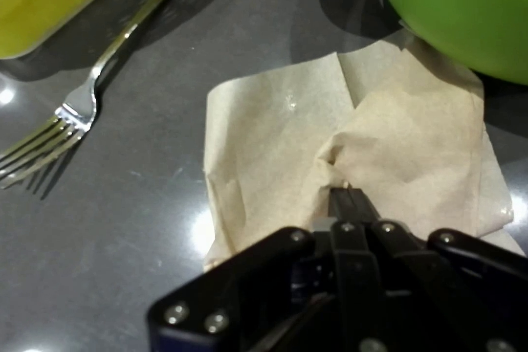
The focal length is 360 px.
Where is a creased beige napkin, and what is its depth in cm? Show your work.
Pixel: (401, 132)
Endpoints: (203, 159), (491, 144)
Size in the image = √((491 - 203)² + (159 - 144)²) = 288 px
Physical size ≈ 14.7 cm
Distance = focal length · physical size / size in the image = 360 · 14.7 / 288 = 18.4 cm
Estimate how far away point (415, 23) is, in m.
0.152
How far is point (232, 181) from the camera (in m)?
0.188
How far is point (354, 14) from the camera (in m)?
0.211
